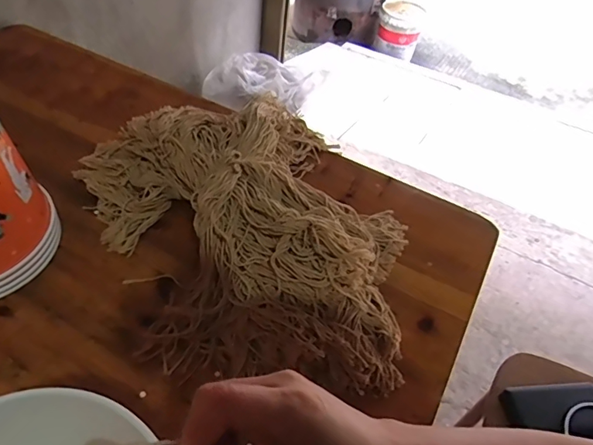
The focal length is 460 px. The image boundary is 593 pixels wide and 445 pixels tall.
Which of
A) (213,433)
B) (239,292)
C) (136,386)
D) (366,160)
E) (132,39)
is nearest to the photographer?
(213,433)

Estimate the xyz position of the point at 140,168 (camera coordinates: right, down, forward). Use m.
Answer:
(-0.187, -0.064, 0.534)

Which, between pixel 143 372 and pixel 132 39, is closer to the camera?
pixel 143 372

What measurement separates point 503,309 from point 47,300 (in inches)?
48.52

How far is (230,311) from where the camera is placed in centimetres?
42.8

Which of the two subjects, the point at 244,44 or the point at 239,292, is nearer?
the point at 239,292

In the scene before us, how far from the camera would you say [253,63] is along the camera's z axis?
1.252m

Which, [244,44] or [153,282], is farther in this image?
[244,44]

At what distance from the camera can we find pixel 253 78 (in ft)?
3.953

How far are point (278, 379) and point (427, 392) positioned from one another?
21.8cm

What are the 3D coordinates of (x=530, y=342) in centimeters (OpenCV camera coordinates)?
(63.0, 32.5, 127.0)

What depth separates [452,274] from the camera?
20.03 inches

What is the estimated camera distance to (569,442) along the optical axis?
340mm

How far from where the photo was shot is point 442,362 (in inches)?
17.15

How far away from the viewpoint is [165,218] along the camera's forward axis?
1.683 ft

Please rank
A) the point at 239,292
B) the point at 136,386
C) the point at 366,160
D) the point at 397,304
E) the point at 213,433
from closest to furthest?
the point at 213,433
the point at 136,386
the point at 239,292
the point at 397,304
the point at 366,160

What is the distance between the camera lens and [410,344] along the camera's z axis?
17.48 inches

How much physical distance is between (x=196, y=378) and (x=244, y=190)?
0.617 ft

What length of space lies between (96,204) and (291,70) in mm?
906

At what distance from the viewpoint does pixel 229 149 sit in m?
0.504

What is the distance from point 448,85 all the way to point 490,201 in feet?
4.167

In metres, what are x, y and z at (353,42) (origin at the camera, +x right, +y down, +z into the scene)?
(0.338, -1.084, 2.765)

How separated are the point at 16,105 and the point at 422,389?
24.62 inches
